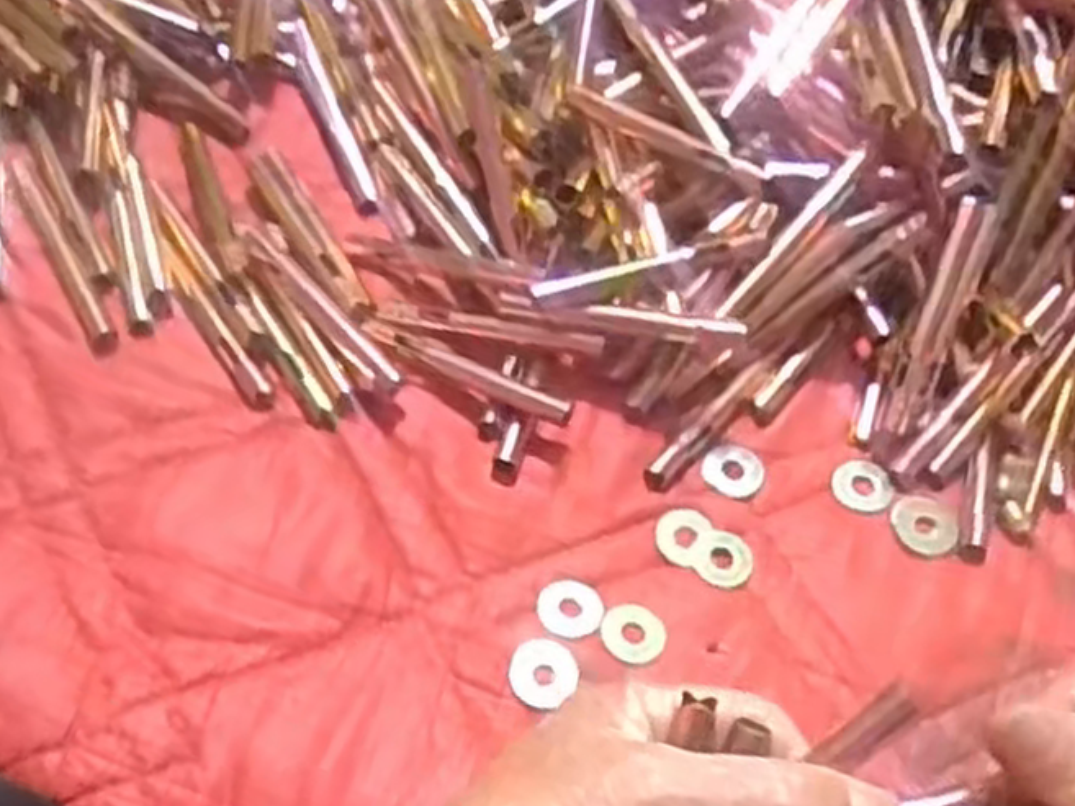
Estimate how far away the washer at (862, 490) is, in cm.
46.3
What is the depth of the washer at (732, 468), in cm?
45.7
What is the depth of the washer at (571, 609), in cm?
42.4
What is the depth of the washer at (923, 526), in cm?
44.2
